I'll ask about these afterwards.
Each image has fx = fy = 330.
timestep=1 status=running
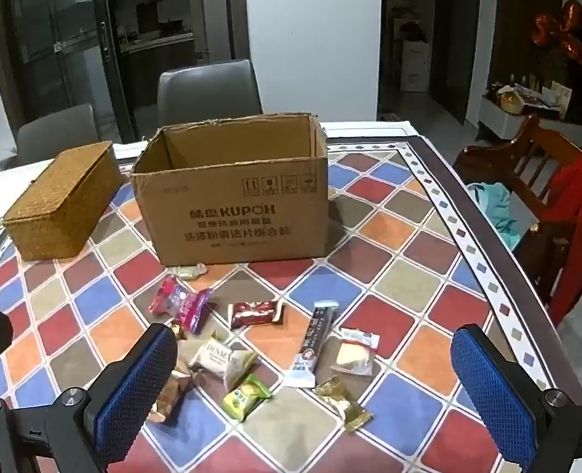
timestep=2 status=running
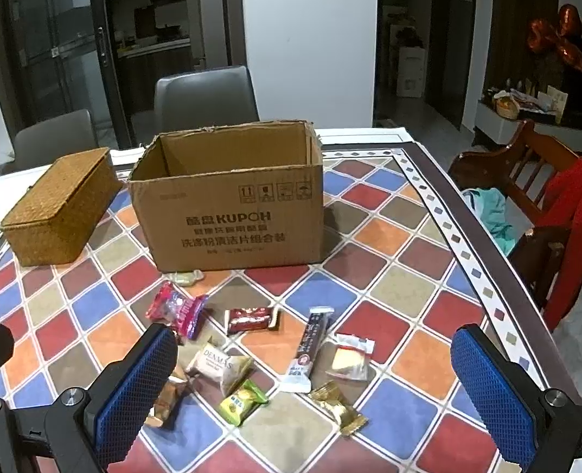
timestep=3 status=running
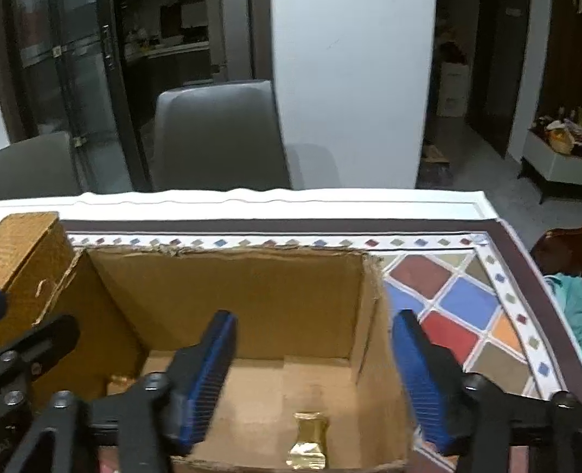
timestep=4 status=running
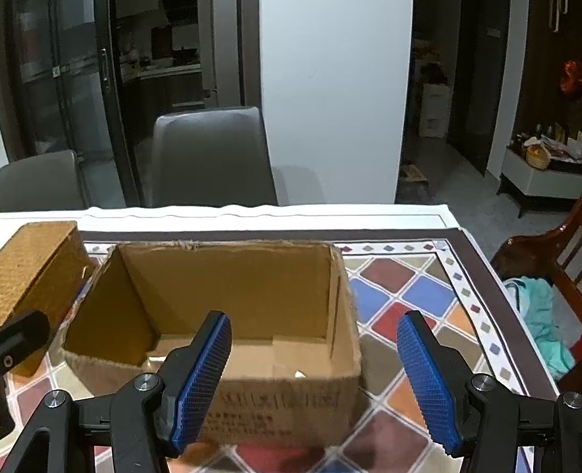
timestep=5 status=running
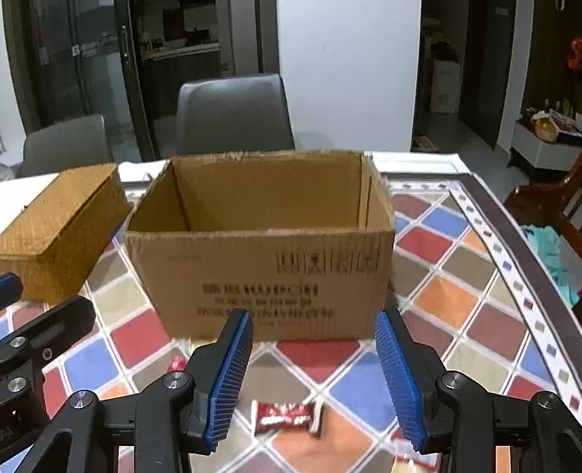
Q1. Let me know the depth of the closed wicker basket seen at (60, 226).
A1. 0.388 metres

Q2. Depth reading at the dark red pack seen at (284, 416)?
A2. 0.263 metres

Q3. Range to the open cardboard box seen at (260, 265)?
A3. 0.269 metres

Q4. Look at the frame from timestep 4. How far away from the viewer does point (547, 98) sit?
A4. 1.727 metres

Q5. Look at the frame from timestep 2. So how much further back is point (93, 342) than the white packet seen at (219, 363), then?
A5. 0.048 metres

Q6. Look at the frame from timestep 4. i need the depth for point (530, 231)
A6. 1.787 metres

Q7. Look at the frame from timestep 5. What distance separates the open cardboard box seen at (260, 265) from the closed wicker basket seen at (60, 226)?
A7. 0.325 metres

